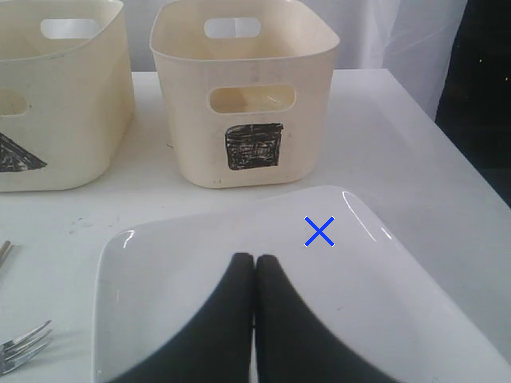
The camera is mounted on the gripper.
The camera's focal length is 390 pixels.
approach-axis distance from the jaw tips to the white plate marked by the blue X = 228 mm
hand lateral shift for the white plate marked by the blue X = right: 65 mm
